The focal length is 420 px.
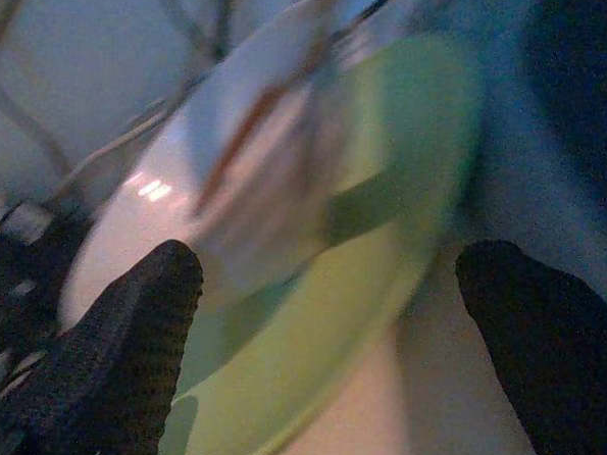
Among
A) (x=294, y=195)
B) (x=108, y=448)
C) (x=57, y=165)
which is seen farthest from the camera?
(x=57, y=165)

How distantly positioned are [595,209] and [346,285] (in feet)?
0.255

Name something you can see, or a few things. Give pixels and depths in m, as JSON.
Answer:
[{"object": "green plate", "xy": [380, 241], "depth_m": 0.147}]

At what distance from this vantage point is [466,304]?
9.5cm

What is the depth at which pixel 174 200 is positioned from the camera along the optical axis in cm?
22.9

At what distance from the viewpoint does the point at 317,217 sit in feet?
0.504

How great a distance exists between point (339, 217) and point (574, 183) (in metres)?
0.085

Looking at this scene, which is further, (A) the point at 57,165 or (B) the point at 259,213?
(A) the point at 57,165

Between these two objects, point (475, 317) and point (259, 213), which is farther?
point (259, 213)

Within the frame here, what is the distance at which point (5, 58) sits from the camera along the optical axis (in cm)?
35.0

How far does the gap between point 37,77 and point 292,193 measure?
0.349m

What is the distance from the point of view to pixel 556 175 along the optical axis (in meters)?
0.124

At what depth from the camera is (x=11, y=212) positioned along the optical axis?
16.73 inches

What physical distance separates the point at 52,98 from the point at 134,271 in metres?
0.374

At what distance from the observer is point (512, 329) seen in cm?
7.9

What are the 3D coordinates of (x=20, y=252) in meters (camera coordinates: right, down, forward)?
(-0.286, 0.025, 0.415)

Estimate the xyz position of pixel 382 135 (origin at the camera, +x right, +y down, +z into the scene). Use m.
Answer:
(0.035, -0.041, 0.184)

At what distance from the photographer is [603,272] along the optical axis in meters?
0.100
